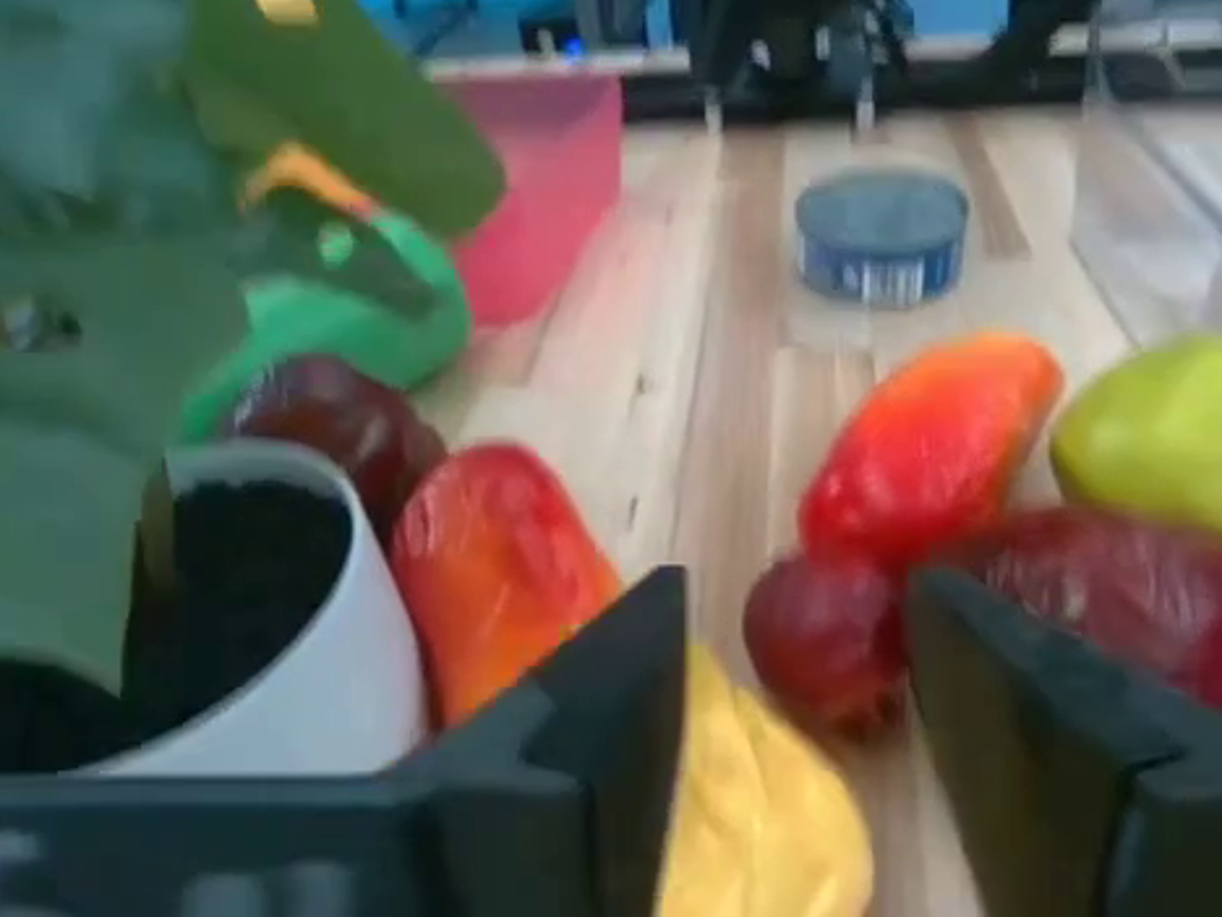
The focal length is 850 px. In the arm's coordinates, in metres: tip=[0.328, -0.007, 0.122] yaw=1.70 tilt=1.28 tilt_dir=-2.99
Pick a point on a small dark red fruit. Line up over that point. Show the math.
Small dark red fruit: pixel (823, 638)
Going straight down, the gripper lands: below the picture
Offset right in the picture ~ 0.007 m
Offset up in the picture ~ 0.071 m
Picture right, in the arm's axes = (cos(yaw), sin(yaw)) = (cos(1.70), sin(1.70)) = (-0.129, 0.992)
Picture up, in the arm's axes = (-sin(yaw), cos(yaw)) = (-0.992, -0.129)
Move = offset right * picture right + offset up * picture up = 0.007 * (-0.129, 0.992) + 0.071 * (-0.992, -0.129) = (-0.071, -0.002) m
Goal = tip + move = (0.328, -0.007) + (-0.071, -0.002) = (0.257, -0.009) m
Length of the move = sqrt((-0.071)**2 + (-0.002)**2) = 0.071 m
Lined up before the move (within 0.02 m)? 0.071 >= 0.02, so no
